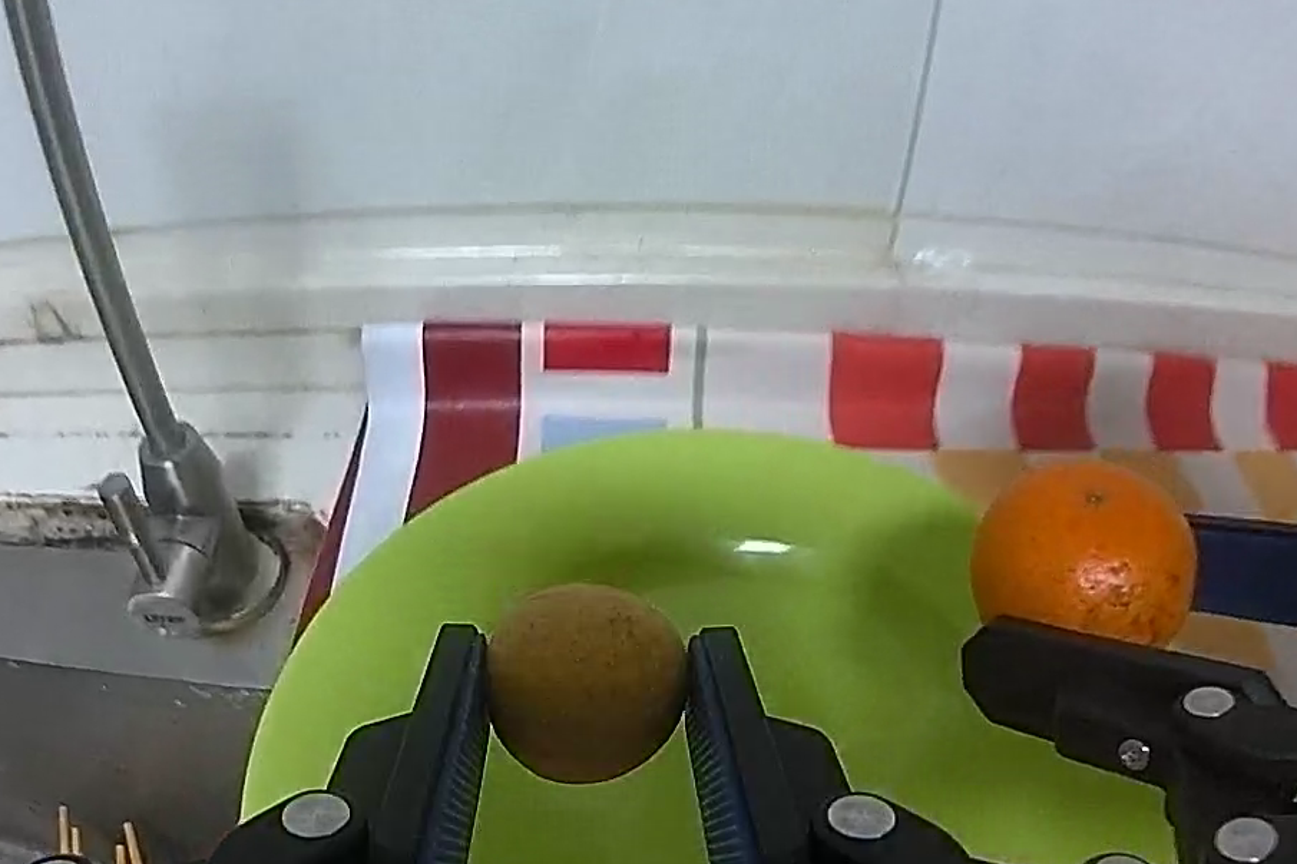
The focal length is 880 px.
How wide does the hand have to open to take the small brown fruit at (584,661) in cm? Just the number.
2.4

camera to the orange at (1085,545) distance pls
Measure in cm. Just the number.
12.1

Judging from the image, how far is the curved faucet at (209,570) from the orange at (1085,545) in cm? Just the number.
20.8

Say which is more distant from the camera: the curved faucet at (209,570) or the small brown fruit at (584,661).
curved faucet

